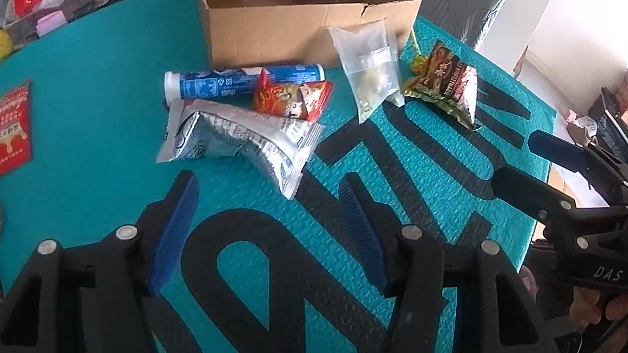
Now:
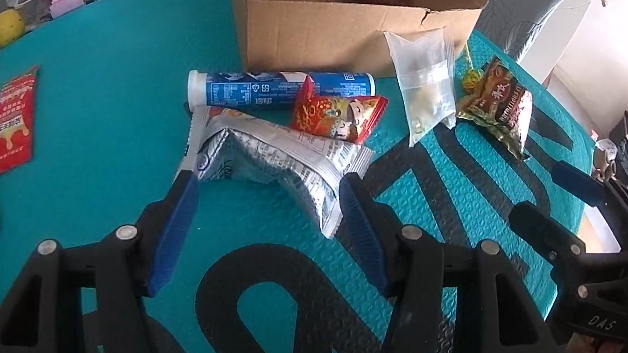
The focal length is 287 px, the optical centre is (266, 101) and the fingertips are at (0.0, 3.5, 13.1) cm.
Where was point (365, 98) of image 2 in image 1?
[314, 82]
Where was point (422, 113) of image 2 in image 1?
[369, 94]
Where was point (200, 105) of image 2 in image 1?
[175, 100]
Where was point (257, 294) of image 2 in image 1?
[233, 252]
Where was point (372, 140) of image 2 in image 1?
[326, 119]
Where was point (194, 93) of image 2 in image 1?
[170, 90]
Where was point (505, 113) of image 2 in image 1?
[449, 87]
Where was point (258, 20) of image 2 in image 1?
[219, 26]
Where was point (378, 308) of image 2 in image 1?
[342, 261]
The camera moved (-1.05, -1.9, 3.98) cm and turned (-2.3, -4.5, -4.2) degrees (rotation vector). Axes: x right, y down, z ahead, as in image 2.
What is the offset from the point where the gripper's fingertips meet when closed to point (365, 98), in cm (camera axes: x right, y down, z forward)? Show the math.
In image 1: (314, 82)
Lens distortion: too large to triangulate
Depth by eye ≈ 19.7 cm
Right of the camera ≈ 7.1 cm
Down from the camera ≈ -0.2 cm
From the fingertips = (right, down, depth) − fingertips = (7.1, -0.2, 19.7) − (0.0, 3.5, 13.1) = (7.1, -3.7, 6.6) cm
Is that point where the fingertips would close? no
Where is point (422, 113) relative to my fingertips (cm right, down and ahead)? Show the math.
In image 1: (369, 94)
Lens distortion: too large to triangulate
Depth by eye ≈ 20.5 cm
Right of the camera ≈ 12.5 cm
Down from the camera ≈ 1.0 cm
From the fingertips = (right, down, depth) − fingertips = (12.5, 1.0, 20.5) − (0.0, 3.5, 13.1) = (12.5, -2.5, 7.4) cm
Is that point where the fingertips would close? no
